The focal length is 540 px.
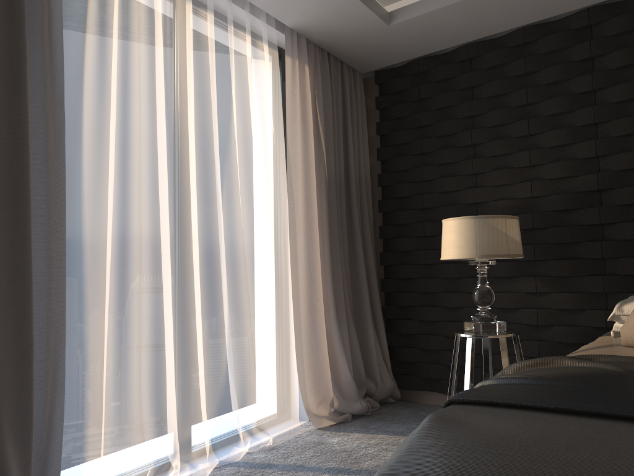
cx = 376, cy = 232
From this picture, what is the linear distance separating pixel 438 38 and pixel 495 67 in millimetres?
423

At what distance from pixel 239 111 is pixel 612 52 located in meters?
2.17

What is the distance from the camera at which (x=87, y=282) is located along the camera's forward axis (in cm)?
215

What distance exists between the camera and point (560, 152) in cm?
335

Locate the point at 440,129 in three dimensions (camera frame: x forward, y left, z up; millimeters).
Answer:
(3828, -448, 726)

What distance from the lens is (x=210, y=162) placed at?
109 inches

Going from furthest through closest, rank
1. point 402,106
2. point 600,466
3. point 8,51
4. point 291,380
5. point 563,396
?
point 402,106 → point 291,380 → point 8,51 → point 563,396 → point 600,466

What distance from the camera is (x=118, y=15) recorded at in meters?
2.40

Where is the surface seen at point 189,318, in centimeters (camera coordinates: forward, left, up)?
(258, 89, -41)

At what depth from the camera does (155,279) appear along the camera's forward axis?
2432mm

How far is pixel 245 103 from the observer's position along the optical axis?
120 inches

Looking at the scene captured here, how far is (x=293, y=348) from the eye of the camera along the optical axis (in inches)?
132

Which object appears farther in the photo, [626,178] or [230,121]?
[626,178]

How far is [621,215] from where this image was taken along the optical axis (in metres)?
3.12

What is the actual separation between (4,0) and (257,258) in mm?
1638

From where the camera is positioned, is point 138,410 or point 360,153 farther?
point 360,153

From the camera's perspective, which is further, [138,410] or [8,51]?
[138,410]

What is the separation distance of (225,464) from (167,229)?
1.24 m

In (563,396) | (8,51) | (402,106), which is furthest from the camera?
(402,106)

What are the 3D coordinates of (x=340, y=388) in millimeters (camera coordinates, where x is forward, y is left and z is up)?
(3530, 235, -1012)

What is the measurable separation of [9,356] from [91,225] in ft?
2.02

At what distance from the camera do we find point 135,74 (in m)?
2.39

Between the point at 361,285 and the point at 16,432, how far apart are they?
2.38 m
